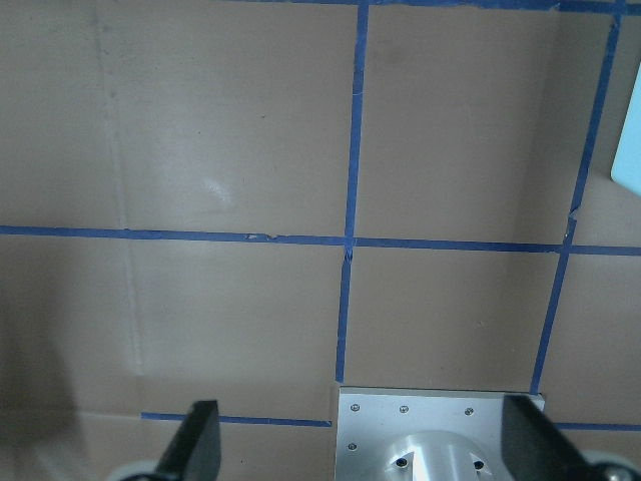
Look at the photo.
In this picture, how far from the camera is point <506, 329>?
The depth is 53.9cm.
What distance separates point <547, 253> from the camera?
Its depth is about 50.6cm.
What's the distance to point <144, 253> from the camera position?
Around 51.7cm.
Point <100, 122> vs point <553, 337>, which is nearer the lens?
That's point <100, 122>.
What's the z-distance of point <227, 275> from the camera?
The camera is 52.3cm from point <227, 275>.
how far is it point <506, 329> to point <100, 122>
It's about 49.7cm.
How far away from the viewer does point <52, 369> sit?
57.2cm from the camera.
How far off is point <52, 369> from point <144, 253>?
About 20.8cm apart.
